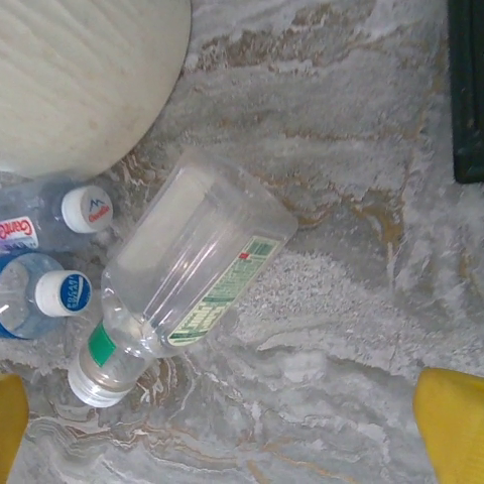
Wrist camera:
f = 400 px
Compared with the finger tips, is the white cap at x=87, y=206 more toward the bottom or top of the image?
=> The white cap at x=87, y=206 is closer to the top edge than the finger tips.
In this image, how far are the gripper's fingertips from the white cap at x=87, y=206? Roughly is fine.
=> 20 cm from the fingertips.
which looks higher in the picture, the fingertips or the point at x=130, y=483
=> The fingertips are higher in the picture.
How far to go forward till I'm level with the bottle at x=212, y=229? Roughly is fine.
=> That'd be 9 cm.
